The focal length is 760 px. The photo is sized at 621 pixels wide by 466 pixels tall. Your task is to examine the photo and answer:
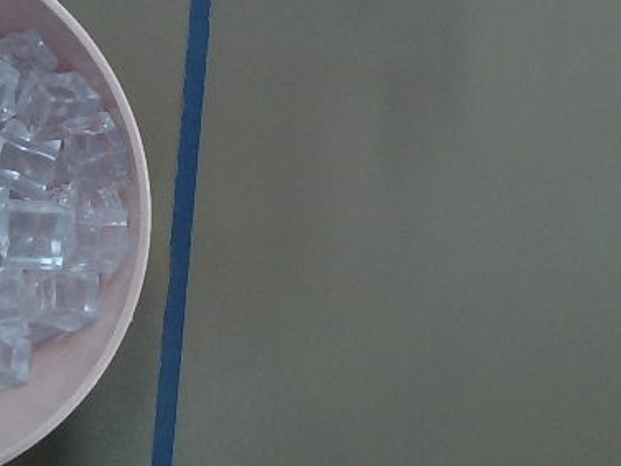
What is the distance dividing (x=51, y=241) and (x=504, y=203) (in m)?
0.216

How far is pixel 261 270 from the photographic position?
36.9cm

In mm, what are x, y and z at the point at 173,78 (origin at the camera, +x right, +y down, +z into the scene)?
(-65, -73, 354)

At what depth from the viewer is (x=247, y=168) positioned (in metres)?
0.363

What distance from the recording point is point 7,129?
29.6 cm

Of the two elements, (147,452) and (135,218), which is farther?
(147,452)

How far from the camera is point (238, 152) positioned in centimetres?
36.2

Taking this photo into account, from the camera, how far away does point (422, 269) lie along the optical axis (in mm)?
380

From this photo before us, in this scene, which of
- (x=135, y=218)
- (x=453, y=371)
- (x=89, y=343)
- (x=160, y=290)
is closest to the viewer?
(x=135, y=218)

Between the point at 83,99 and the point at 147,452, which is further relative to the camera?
the point at 147,452

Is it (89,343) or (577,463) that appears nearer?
(89,343)

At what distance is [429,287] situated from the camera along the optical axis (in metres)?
0.381

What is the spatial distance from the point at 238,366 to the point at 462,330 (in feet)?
0.367

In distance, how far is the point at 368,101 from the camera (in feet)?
1.207

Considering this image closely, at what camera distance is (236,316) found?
1.212 ft

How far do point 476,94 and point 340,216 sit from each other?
8.8 centimetres

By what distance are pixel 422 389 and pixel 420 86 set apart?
5.85 inches

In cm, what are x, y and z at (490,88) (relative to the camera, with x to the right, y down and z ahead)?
(8.6, -7.0, 37.5)

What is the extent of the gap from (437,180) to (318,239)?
0.212 feet

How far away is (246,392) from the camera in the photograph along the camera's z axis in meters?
0.374

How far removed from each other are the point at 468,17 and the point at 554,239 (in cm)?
11.6

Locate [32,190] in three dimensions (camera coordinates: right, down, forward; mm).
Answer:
(-113, -17, 301)

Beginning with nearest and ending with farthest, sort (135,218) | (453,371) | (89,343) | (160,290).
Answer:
(135,218) < (89,343) < (160,290) < (453,371)
